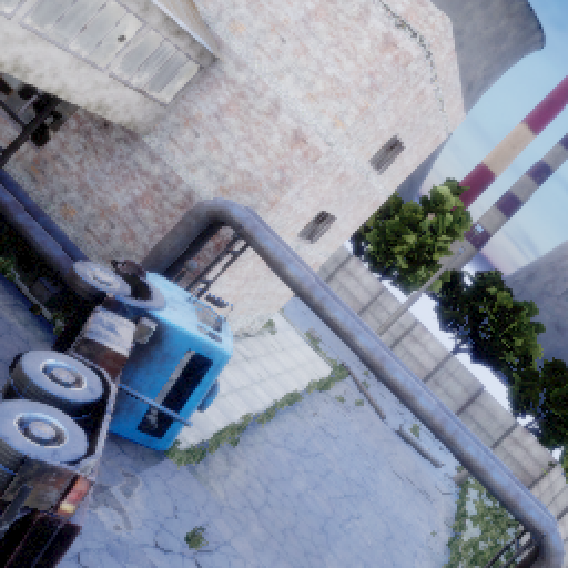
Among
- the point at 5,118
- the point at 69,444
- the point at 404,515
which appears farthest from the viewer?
the point at 404,515

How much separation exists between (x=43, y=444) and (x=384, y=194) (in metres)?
20.6

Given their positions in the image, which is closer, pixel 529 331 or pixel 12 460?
pixel 12 460

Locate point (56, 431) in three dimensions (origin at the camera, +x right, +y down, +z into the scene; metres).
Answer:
(-2.99, 2.02, 10.34)

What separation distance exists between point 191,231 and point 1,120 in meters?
7.75

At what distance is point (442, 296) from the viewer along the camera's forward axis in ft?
174

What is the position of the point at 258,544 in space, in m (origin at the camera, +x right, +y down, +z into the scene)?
(-0.48, 6.24, 17.25)

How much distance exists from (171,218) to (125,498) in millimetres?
8207

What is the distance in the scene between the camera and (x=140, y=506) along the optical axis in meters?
15.3

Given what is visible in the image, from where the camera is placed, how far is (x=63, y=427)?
1034cm

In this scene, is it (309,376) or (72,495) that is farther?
(309,376)

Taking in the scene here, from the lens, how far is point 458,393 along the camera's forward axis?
42583 mm

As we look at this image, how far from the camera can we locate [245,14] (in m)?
20.0

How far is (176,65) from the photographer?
28.8 m

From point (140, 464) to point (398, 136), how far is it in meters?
13.5

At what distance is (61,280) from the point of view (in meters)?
19.1

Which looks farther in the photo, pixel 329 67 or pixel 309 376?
pixel 309 376

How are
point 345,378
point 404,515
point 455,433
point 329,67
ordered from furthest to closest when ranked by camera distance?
point 345,378 > point 404,515 > point 329,67 > point 455,433

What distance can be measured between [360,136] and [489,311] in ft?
97.5

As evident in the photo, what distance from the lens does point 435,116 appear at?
24.8 meters

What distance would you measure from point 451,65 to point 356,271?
23.7 meters

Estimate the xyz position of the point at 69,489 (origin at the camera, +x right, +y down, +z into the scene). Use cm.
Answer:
(-263, 263, 963)

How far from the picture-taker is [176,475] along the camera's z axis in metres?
17.2
